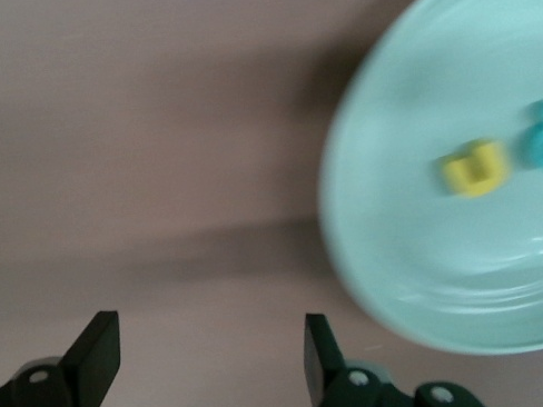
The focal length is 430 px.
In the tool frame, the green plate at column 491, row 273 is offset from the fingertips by 0.142 meters to the right, 0.001 meters up and 0.061 meters forward.
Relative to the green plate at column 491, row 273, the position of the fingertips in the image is lower.
